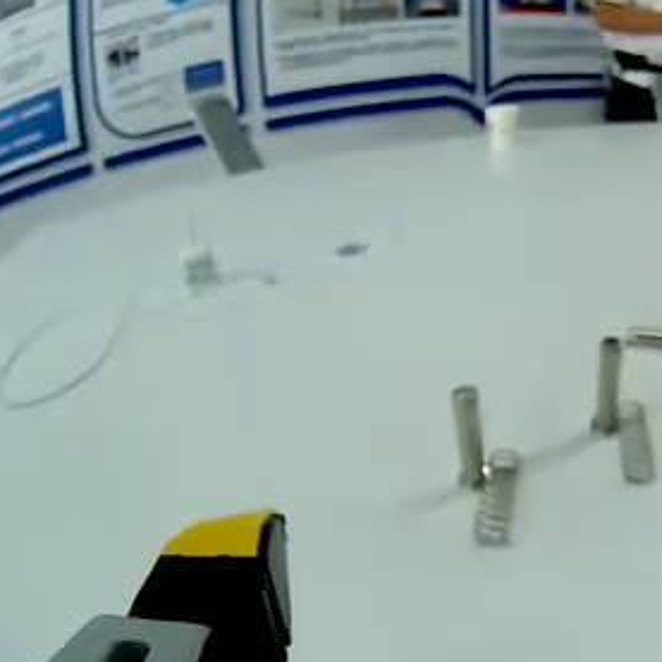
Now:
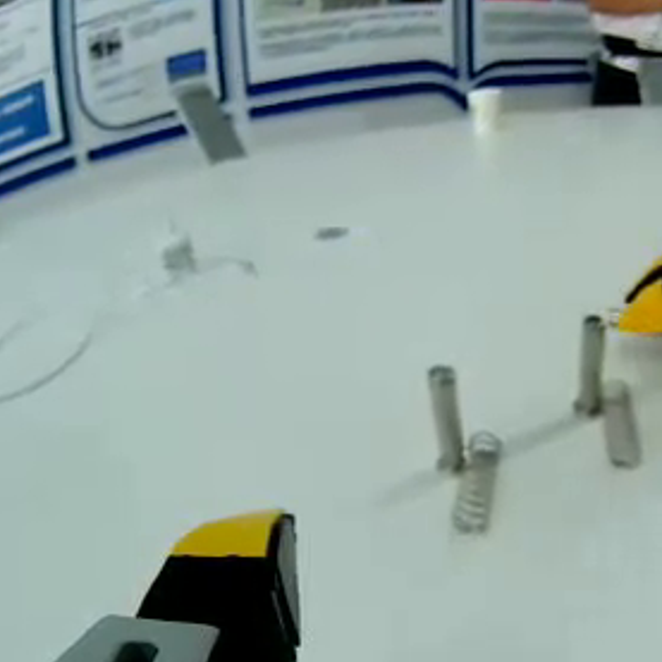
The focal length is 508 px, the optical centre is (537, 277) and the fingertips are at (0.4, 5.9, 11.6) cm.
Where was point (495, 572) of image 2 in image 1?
[513, 584]
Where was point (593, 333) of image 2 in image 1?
[611, 354]
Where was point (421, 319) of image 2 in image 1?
[441, 336]
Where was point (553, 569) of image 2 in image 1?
[569, 582]
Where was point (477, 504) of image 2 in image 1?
[497, 518]
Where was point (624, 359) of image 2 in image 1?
[641, 379]
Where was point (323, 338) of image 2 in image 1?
[344, 353]
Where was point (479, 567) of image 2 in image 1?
[497, 579]
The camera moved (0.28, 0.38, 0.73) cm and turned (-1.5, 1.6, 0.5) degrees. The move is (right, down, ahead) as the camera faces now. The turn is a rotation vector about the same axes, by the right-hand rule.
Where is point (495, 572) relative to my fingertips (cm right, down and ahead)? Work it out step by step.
Match in image 1: (513, 584)
Lens distortion: too large to triangulate
Depth by eye ~ 18.1 cm
Right of the camera ~ -1.7 cm
Down from the camera ~ 12.0 cm
Offset = (right, down, depth) - fingertips = (-1.7, 12.0, 18.1) - (0.4, 5.9, 11.6) = (-2.1, 6.1, 6.5) cm
Between the fingers? no
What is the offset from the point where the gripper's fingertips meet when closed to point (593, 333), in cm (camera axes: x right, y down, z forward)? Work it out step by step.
Match in image 1: (611, 354)
Lens distortion: small
With the camera's turn undone = (611, 354) rotated by (1.5, -1.6, -0.5) degrees = (597, 340)
Disparity in y = 340 - 333 = 7 px, too small to triangulate
Depth by eye ~ 24.6 cm
Right of the camera = (x - centre x) * depth / focal length = (593 - 537) * 24.6 / 508 = 2.7 cm
Down from the camera = (y - centre y) * depth / focal length = (333 - 277) * 24.6 / 508 = 2.7 cm
Offset = (right, down, depth) - fingertips = (2.7, 2.7, 24.6) - (0.4, 5.9, 11.6) = (2.3, -3.2, 13.0) cm
Between the fingers? no
